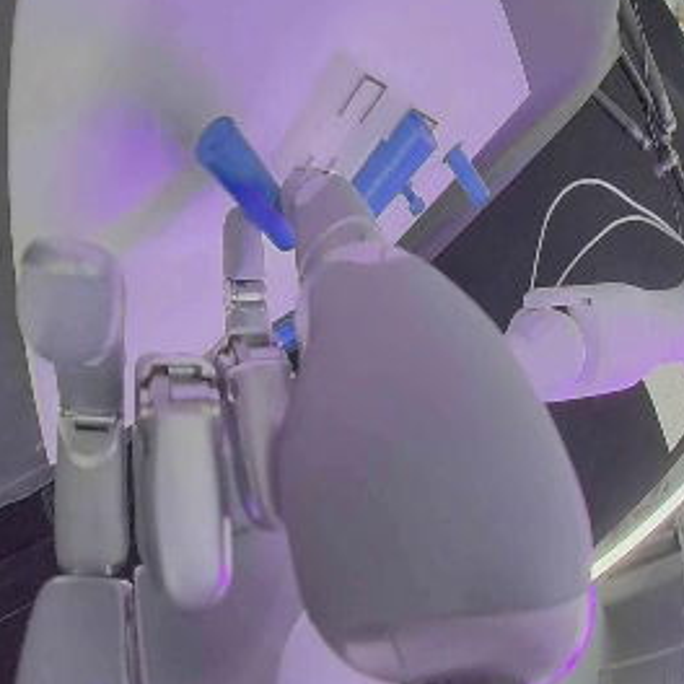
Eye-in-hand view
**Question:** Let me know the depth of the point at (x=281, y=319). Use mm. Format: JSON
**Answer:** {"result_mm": 341}

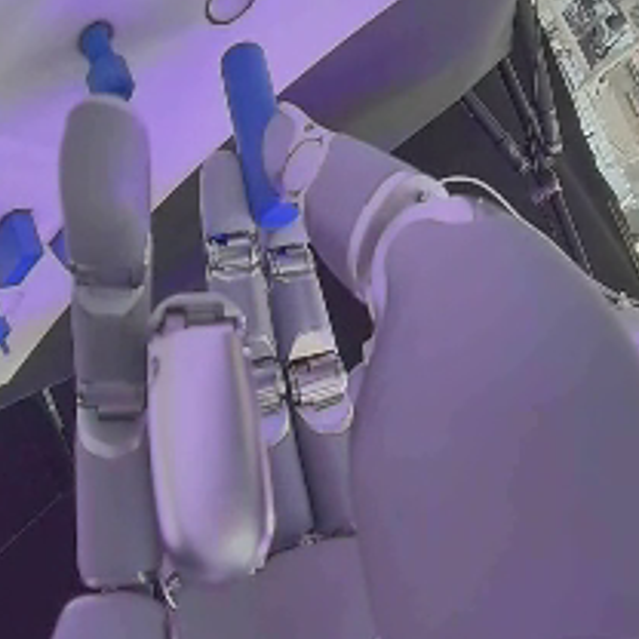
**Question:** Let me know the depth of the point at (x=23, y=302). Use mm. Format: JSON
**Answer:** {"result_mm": 223}

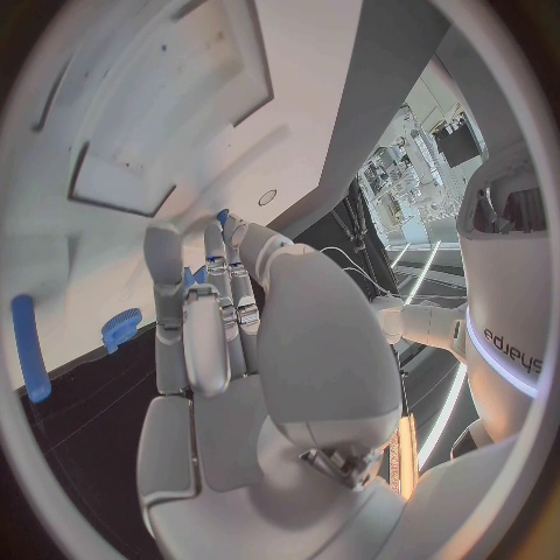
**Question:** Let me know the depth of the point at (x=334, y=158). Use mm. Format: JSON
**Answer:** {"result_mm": 175}

